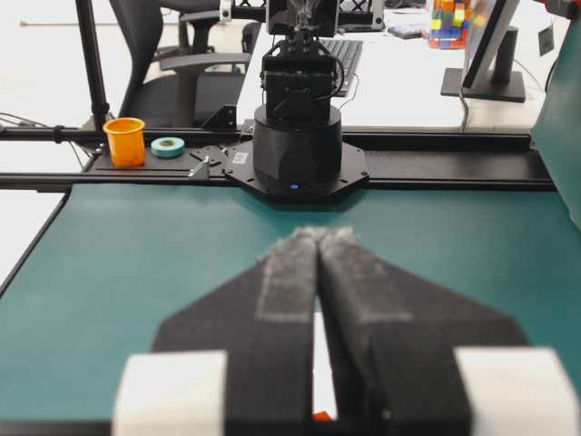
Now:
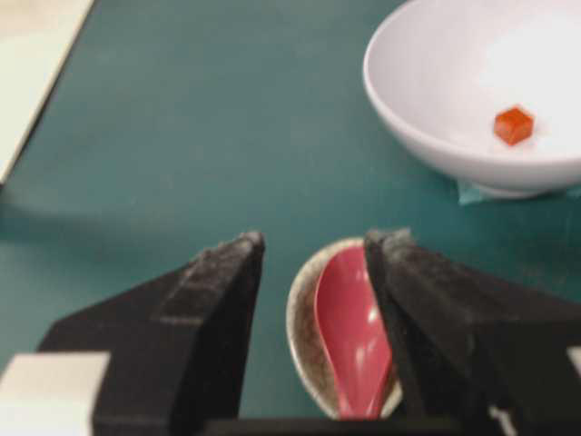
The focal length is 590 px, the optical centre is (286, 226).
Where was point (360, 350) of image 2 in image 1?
out of view
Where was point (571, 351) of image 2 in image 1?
on the gripper
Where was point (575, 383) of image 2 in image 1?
on the gripper
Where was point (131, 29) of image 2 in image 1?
[56, 280]
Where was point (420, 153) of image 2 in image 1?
out of view
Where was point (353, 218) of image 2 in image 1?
out of view
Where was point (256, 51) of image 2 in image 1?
[151, 321]
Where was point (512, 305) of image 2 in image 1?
on the gripper
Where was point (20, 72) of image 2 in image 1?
out of view
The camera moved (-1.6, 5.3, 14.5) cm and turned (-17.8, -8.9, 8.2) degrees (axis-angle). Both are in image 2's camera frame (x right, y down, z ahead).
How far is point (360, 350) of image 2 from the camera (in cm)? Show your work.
Same point in image 1: out of view, so can't triangulate
Estimated depth ~ 22.7 cm
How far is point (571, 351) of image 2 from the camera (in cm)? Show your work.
Same point in image 1: it moves with the camera, so can't triangulate
Estimated depth ~ 7.9 cm
